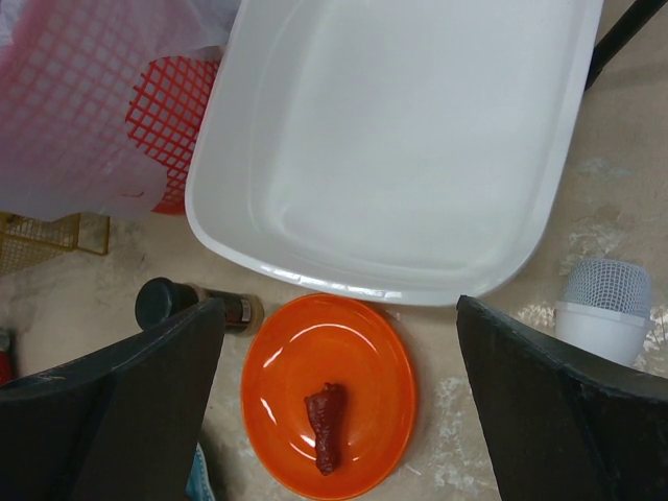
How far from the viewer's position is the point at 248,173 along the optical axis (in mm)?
382

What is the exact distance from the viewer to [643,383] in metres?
0.070

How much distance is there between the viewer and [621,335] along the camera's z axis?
0.215 metres

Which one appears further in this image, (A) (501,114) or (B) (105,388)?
(A) (501,114)

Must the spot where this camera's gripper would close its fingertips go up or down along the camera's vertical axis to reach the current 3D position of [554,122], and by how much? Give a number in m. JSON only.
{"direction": "up", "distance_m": 0.092}

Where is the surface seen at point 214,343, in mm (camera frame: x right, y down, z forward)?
(-43, 30, 139)

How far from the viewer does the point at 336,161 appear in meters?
0.370

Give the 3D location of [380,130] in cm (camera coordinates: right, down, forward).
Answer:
(3.3, -11.0, 35.7)

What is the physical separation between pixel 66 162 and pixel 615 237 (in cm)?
36.5

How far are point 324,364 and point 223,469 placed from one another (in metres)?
0.137

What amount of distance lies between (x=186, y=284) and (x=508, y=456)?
0.836ft

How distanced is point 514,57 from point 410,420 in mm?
283

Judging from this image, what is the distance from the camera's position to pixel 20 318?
0.551 meters

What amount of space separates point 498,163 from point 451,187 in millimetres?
38

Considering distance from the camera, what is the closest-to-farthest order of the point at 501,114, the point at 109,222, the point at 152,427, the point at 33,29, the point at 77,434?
1. the point at 77,434
2. the point at 152,427
3. the point at 33,29
4. the point at 501,114
5. the point at 109,222

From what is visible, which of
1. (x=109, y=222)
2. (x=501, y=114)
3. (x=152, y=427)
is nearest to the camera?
(x=152, y=427)

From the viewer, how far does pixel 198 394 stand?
124 mm

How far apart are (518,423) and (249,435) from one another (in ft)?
0.923

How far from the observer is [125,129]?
0.963 ft

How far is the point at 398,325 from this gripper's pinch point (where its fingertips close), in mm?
173

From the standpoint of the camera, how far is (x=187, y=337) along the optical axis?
4.57 inches

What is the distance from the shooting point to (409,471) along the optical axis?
0.946ft

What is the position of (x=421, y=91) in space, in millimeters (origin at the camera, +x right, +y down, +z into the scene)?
(67, -141, 347)

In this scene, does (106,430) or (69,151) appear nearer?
(106,430)

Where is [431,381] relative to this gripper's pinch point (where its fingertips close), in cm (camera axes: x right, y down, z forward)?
(6.6, 7.2, 14.5)

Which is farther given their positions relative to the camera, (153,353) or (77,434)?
(153,353)

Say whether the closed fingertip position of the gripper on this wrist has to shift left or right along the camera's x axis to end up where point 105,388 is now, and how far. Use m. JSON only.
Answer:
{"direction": "left", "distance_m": 0.043}
